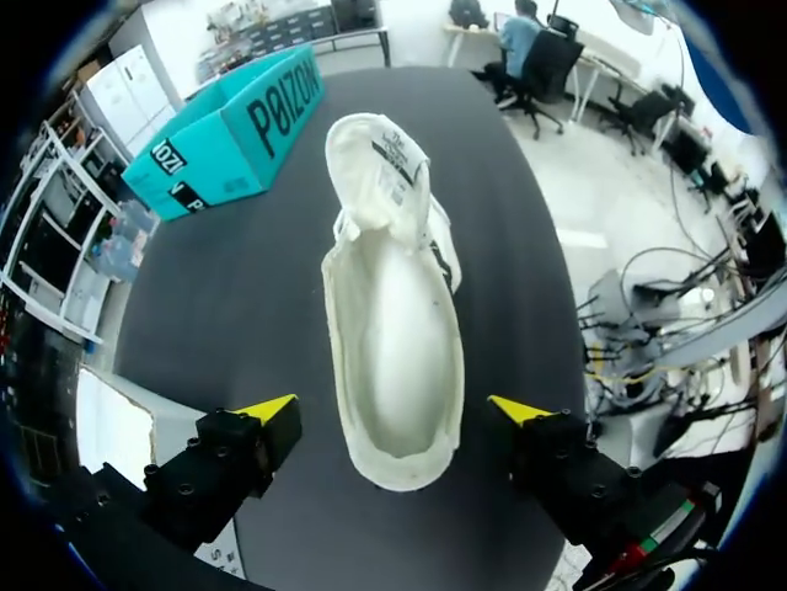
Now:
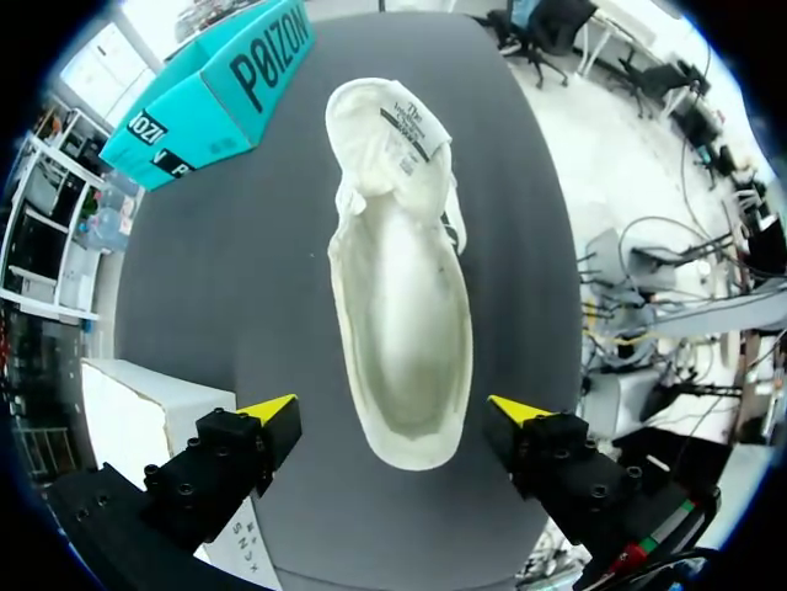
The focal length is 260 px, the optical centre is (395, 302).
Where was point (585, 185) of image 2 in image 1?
[585, 231]
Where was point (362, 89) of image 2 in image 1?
[355, 123]
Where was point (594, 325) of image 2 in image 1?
[601, 369]
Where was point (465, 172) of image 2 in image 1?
[462, 218]
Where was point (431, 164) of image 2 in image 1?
[414, 187]
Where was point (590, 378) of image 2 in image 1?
[600, 422]
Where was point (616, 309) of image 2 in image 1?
[623, 350]
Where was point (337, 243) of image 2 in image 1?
[330, 260]
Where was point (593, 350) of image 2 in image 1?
[601, 393]
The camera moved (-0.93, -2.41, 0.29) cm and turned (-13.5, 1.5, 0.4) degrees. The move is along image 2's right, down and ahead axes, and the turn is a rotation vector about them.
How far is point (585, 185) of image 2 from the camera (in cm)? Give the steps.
Match in image 1: (585, 231)
Lens distortion: too large to triangulate
Depth by eye ≈ 103.4 cm
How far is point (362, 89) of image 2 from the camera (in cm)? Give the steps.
Match in image 1: (355, 123)
Lens distortion: too large to triangulate
Depth by eye ≈ 8.2 cm
